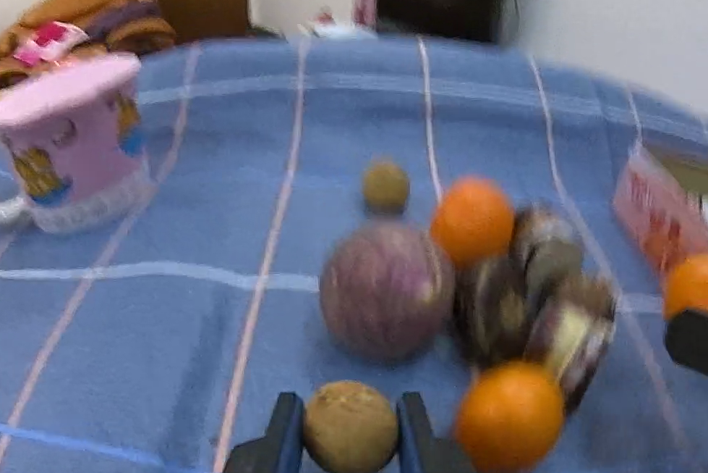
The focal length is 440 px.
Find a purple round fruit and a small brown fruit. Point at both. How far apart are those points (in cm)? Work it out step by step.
Purple round fruit: pixel (387, 293), depth ≈ 14.3 cm
Small brown fruit: pixel (351, 429), depth ≈ 10.2 cm
Offset in the image plane ≈ 3.4 cm
Depth offset = 14.3 − 10.2 = 4.1 cm
Distance = √(offset in the image plane² + depth offset²) = √(3.4² + 4.1²) = 5.3 cm
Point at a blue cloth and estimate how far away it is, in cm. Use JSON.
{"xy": [0, 344], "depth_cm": 15.7}
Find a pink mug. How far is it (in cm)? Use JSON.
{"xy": [76, 156], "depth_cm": 19.9}
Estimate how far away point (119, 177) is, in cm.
23.0
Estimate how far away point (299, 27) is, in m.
2.935
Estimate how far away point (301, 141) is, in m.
0.284
